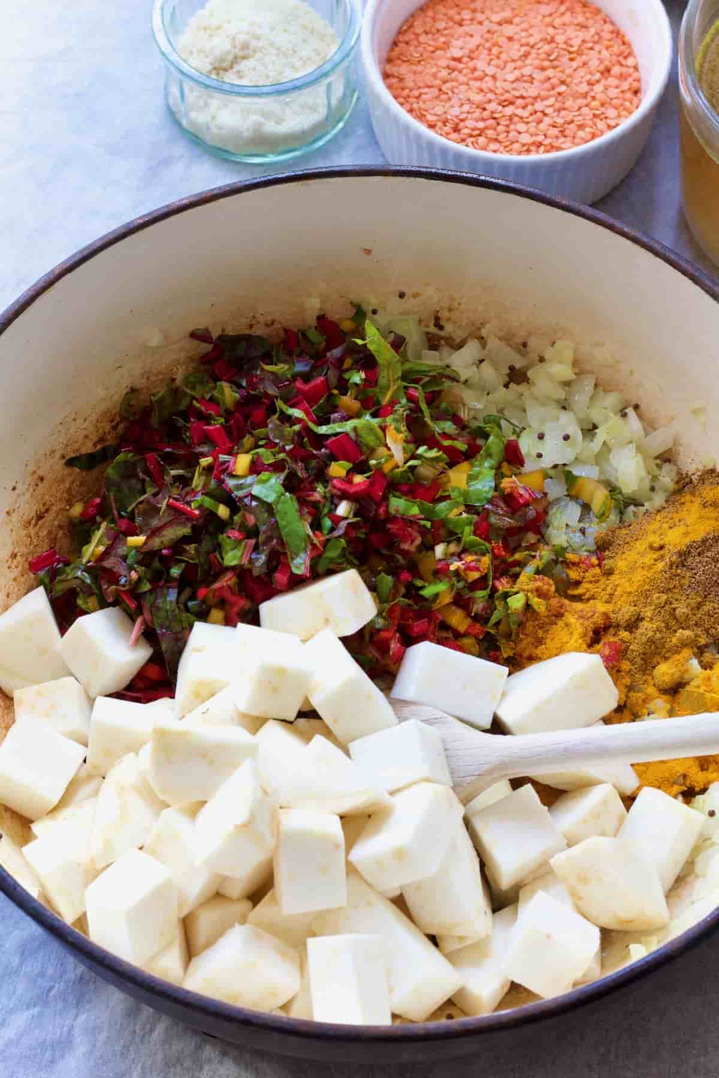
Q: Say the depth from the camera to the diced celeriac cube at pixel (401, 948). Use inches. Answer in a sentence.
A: In camera coordinates, the diced celeriac cube at pixel (401, 948) has a depth of 17.2 in.
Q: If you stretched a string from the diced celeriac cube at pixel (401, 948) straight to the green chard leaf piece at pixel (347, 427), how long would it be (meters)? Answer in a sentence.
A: The segment joining the diced celeriac cube at pixel (401, 948) and the green chard leaf piece at pixel (347, 427) has a length of 0.158 m.
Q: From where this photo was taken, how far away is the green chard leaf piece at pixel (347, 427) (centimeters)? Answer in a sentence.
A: The green chard leaf piece at pixel (347, 427) lies at roughly 50.3 cm from the camera.
